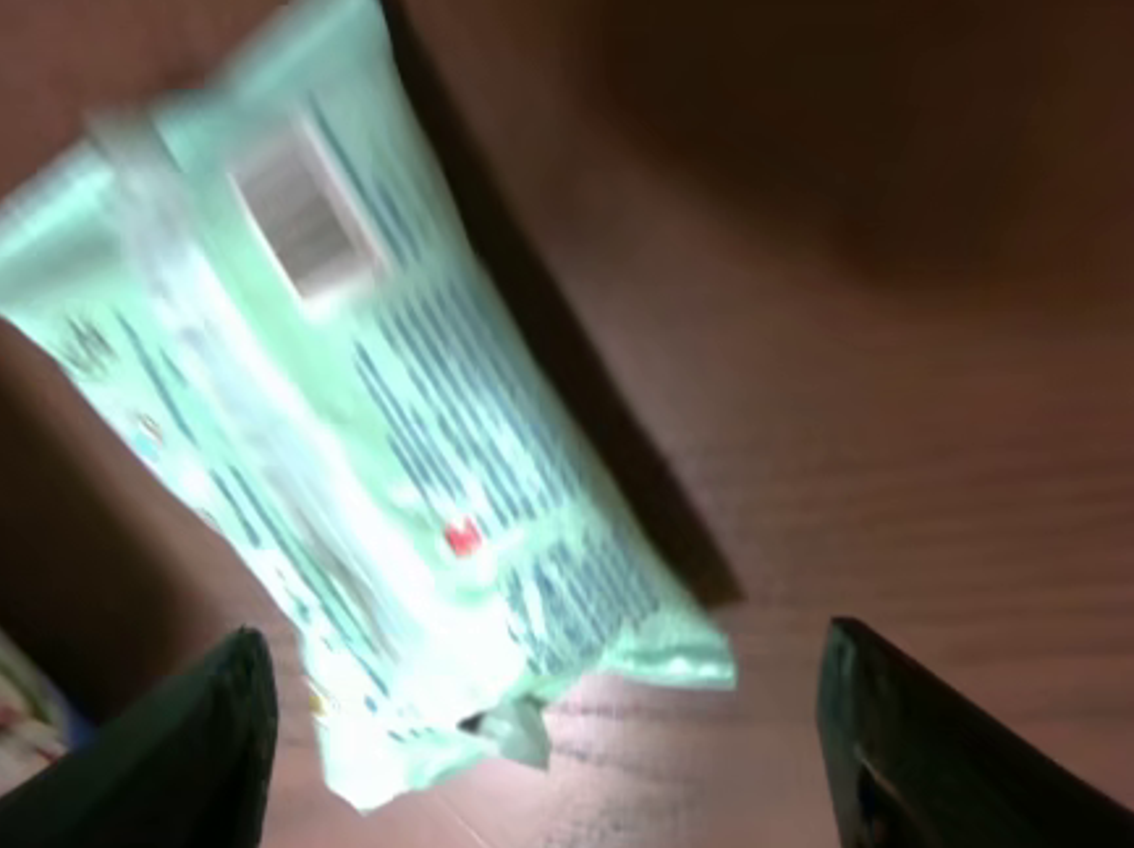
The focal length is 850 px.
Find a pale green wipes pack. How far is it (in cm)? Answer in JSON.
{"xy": [229, 260], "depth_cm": 14.0}
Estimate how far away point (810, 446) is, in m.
0.16
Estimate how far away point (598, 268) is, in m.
0.15
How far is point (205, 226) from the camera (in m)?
0.14
